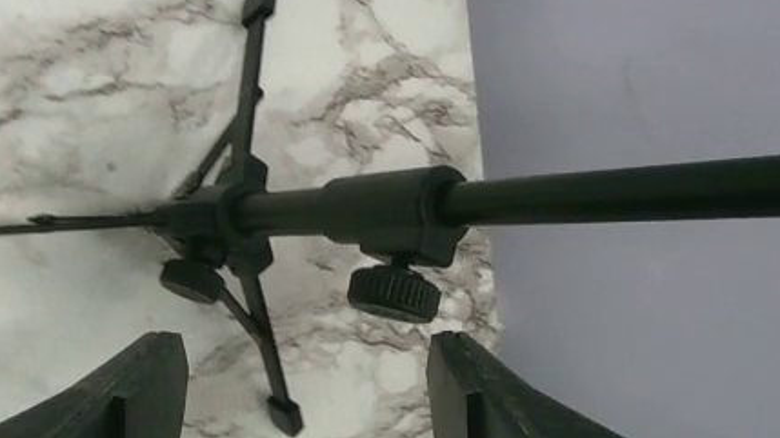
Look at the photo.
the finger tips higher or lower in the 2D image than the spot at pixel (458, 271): lower
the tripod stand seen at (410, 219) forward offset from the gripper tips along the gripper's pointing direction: 1.2 in
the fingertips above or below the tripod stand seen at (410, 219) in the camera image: below
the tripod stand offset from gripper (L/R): 0.9 in right
